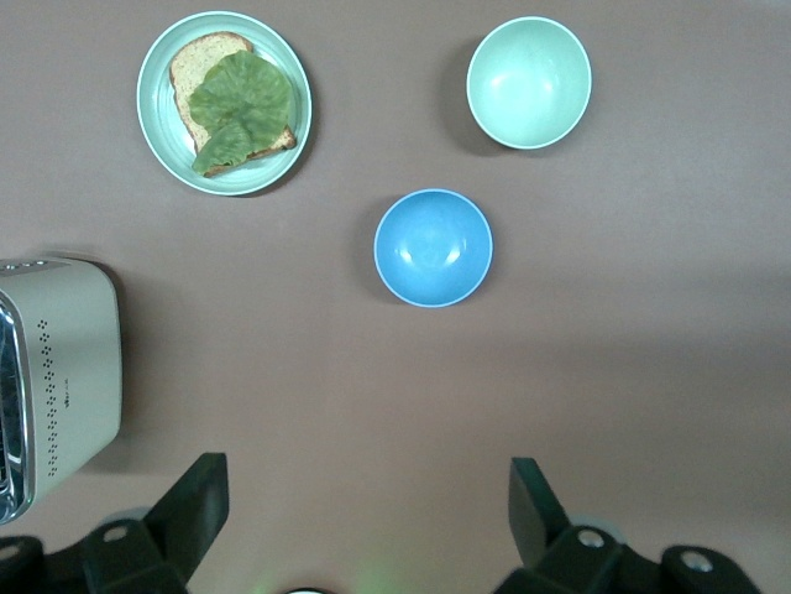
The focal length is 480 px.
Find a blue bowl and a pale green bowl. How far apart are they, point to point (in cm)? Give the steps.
Blue bowl: pixel (433, 241), depth ≈ 59.3 cm
Pale green bowl: pixel (528, 74), depth ≈ 55.2 cm
Gap across the image ≈ 21.7 cm
Depth gap = 59.3 − 55.2 = 4.1 cm
Straight-line distance = √(gap across the image² + depth gap²) = √(21.7² + 4.1²) = 22.1 cm
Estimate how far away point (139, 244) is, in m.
0.59
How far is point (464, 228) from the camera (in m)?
0.57
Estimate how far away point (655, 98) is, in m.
0.57
